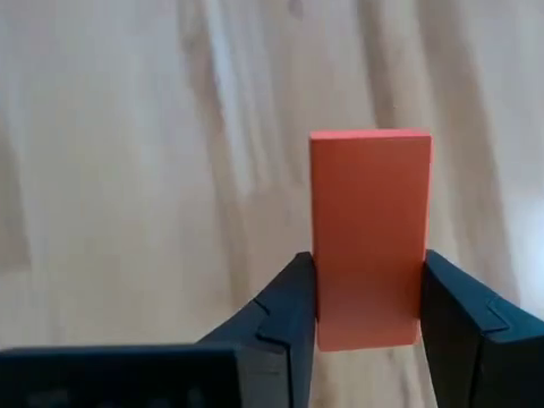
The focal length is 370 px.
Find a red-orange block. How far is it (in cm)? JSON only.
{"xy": [370, 163], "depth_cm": 8.8}
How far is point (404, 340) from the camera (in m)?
0.10
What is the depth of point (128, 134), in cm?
17.8
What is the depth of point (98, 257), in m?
0.17
